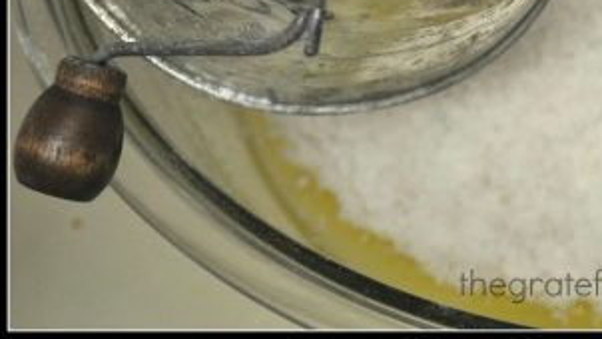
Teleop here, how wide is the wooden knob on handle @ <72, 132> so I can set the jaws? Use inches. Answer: 0.7 inches
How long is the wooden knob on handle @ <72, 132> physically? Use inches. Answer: 1.0 inches
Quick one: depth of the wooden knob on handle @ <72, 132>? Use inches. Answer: 15.9 inches
